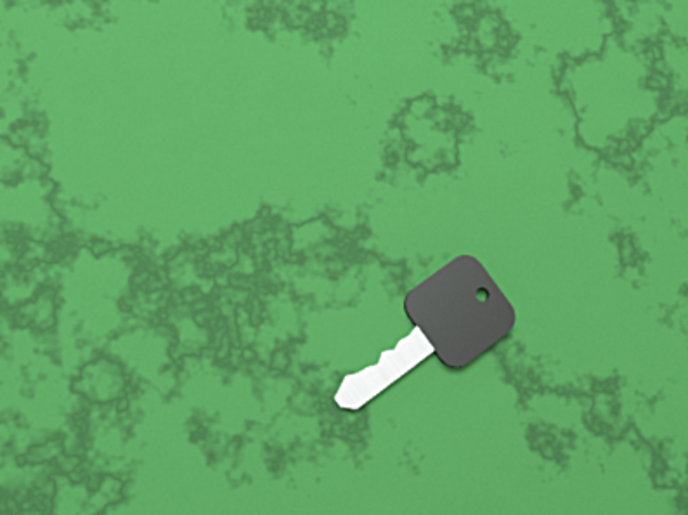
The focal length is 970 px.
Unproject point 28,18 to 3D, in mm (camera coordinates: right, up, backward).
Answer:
(-85, 65, -274)

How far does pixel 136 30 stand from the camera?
277 millimetres

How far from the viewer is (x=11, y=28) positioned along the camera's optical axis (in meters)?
0.273

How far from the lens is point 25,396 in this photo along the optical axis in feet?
0.841

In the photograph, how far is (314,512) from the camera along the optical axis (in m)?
0.259

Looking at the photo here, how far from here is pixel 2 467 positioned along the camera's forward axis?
0.829ft

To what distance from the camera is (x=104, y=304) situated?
263mm

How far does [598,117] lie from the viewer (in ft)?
0.946

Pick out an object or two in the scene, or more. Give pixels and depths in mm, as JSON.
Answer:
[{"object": "key", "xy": [439, 326], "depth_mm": 268}]

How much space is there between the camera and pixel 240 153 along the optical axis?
0.899 ft

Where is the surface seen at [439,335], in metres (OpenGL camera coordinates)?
(0.026, -0.022, -0.268)
